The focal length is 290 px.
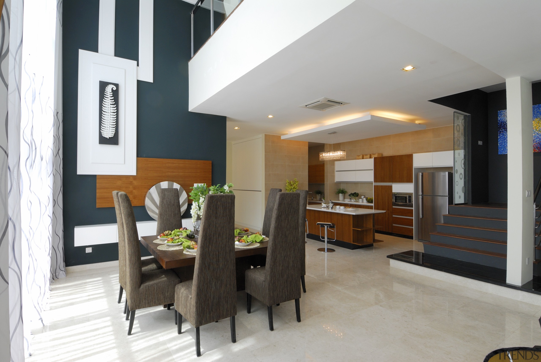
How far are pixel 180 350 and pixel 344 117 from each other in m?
4.95

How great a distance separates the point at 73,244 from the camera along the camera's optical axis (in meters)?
4.45

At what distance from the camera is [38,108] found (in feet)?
8.79

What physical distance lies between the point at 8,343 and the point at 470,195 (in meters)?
6.11

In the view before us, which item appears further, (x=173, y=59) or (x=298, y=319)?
(x=173, y=59)

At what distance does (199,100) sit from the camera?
490cm

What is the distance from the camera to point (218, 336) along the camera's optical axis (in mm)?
2525

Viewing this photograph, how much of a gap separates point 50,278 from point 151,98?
10.2 ft

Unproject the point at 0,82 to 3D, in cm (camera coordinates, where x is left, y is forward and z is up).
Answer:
(82, 87, 30)

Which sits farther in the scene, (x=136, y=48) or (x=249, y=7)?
(x=136, y=48)

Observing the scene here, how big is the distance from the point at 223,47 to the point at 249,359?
3.77m

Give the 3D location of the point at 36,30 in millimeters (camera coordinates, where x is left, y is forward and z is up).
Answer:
(2046, 2502, 1313)

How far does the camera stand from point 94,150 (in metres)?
4.54

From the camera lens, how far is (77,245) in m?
4.27

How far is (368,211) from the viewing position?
6.12 metres

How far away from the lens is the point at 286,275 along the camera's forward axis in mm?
2619

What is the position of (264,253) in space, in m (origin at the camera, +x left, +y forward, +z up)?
(0.06, 2.86, -0.73)

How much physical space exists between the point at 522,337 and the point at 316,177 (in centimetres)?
727

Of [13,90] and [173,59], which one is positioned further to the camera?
[173,59]

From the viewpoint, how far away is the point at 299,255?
8.92 ft

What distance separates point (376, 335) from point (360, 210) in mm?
4009

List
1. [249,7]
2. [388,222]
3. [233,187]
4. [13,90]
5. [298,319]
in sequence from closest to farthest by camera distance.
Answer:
[13,90], [298,319], [249,7], [388,222], [233,187]

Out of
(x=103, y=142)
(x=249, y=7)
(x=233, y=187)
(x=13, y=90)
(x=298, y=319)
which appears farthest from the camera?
(x=233, y=187)
